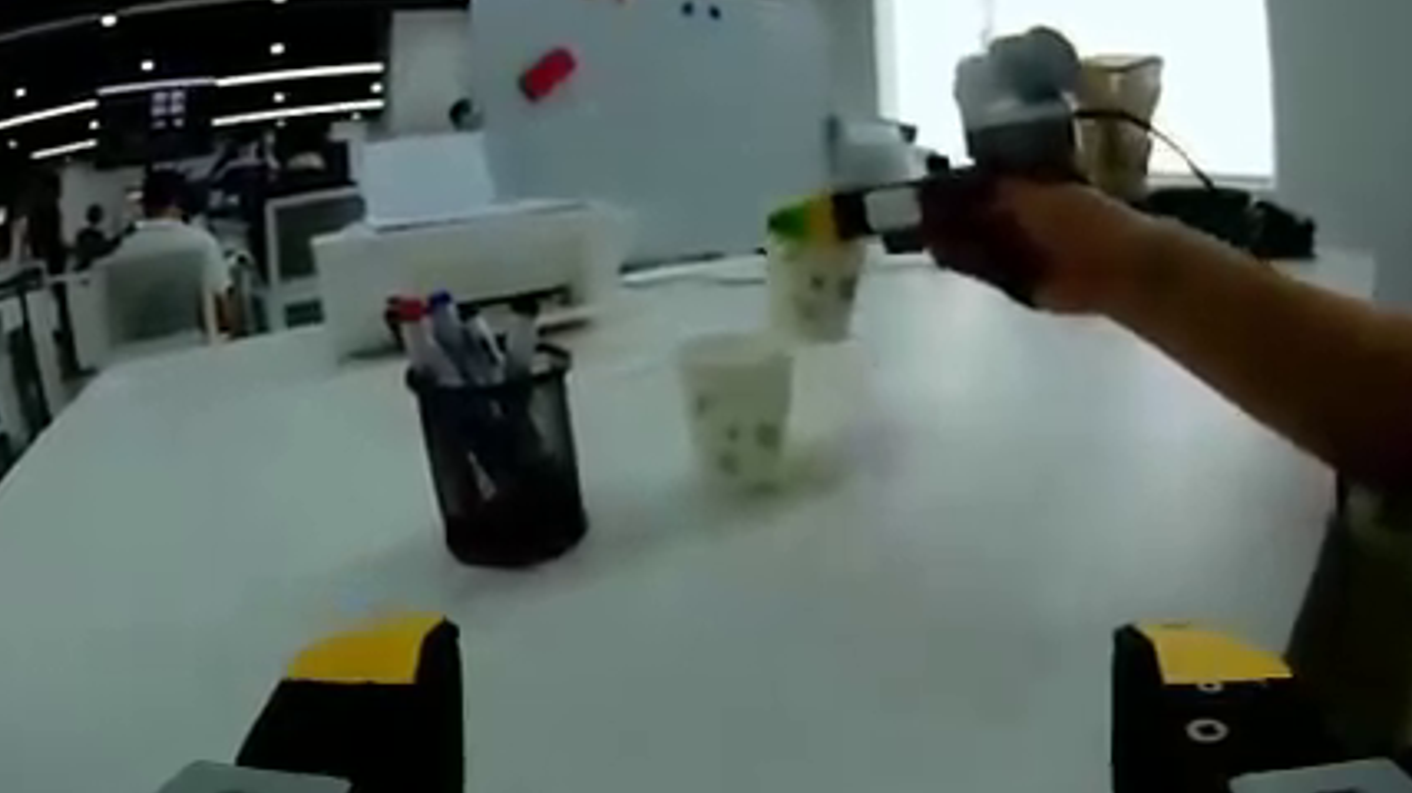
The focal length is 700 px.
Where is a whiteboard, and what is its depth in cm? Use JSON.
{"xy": [686, 123], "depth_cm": 141.3}
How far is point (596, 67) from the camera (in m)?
1.265
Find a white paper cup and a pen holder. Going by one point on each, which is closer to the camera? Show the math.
White paper cup: at (735, 375), depth ≈ 38.0 cm
Pen holder: at (500, 454), depth ≈ 31.3 cm
Depths: 31.3 < 38.0
Answer: pen holder
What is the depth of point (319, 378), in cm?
66.6
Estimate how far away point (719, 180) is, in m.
1.487
